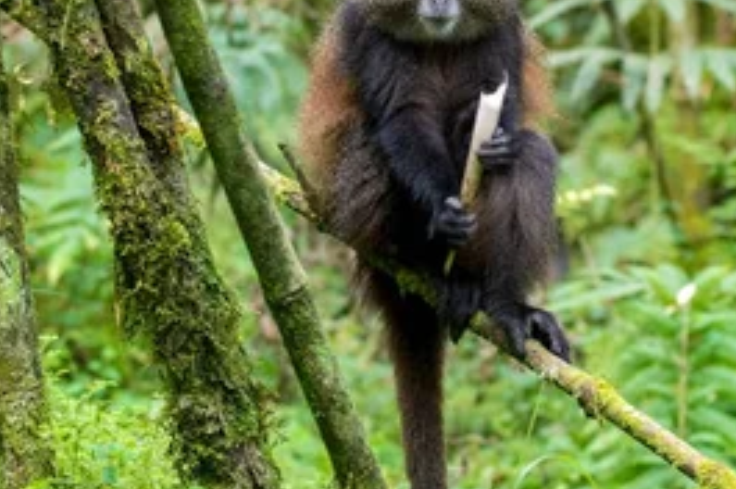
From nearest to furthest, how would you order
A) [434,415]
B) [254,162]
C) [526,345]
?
[254,162] < [526,345] < [434,415]

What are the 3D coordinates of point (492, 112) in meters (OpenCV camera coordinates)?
(0.28, -0.30, 8.86)

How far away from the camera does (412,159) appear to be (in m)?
10.5

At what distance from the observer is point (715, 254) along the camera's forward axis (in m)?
16.1

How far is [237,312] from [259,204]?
1.13 m

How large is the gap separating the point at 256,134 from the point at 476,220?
5.21 m

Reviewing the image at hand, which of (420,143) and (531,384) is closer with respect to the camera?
(420,143)

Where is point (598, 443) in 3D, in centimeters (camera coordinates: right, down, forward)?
(78, 67, 1327)

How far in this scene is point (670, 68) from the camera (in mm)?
14743

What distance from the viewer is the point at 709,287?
45.0 feet

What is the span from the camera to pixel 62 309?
15.7 meters

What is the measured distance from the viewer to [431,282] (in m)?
10.4

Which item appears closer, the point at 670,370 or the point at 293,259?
the point at 293,259

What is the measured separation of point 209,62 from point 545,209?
13.5 ft

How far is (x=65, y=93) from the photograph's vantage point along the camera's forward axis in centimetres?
735

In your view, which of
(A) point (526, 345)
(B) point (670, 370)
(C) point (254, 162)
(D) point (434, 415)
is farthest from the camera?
(B) point (670, 370)

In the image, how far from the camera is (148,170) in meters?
7.36

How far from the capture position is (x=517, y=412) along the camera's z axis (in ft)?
48.8

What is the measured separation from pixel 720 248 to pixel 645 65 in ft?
5.92

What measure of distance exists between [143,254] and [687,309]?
20.3 feet

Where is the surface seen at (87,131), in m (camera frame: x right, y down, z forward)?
(-0.52, -0.21, 7.32)

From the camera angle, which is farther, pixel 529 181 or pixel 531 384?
pixel 531 384

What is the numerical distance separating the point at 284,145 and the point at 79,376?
339 inches
